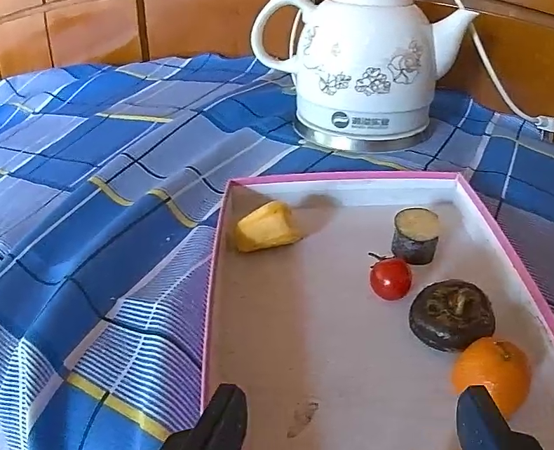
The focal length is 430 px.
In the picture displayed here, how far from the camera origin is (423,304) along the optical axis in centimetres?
22.6

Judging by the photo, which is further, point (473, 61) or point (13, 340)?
point (473, 61)

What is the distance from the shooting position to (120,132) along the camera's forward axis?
509mm

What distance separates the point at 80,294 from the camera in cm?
25.9

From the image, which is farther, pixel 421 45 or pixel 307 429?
pixel 421 45

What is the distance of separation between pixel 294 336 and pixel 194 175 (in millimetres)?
194

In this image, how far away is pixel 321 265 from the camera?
11.34 inches

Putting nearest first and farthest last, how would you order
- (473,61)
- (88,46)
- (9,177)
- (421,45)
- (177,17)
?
(421,45) < (9,177) < (473,61) < (177,17) < (88,46)

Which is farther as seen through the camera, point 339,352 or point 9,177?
point 9,177

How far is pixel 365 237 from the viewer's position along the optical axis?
30.8cm

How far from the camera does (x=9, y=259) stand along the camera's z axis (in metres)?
0.301

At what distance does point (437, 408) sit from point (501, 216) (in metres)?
0.200

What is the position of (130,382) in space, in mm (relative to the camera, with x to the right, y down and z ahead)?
(-85, 85, 221)

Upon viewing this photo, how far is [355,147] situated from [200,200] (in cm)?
16.8

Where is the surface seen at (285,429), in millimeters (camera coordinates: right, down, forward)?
(2, 98, 193)

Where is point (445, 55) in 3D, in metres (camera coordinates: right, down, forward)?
(0.166, -0.180, 0.398)

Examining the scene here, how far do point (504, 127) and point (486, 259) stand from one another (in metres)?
0.293

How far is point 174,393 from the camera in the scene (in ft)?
0.656

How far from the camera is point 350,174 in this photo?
0.334 m

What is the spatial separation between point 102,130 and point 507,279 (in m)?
0.492

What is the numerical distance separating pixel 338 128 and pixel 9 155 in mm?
444

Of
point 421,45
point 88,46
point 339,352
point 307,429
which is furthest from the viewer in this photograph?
point 88,46

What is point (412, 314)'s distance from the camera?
8.93 inches
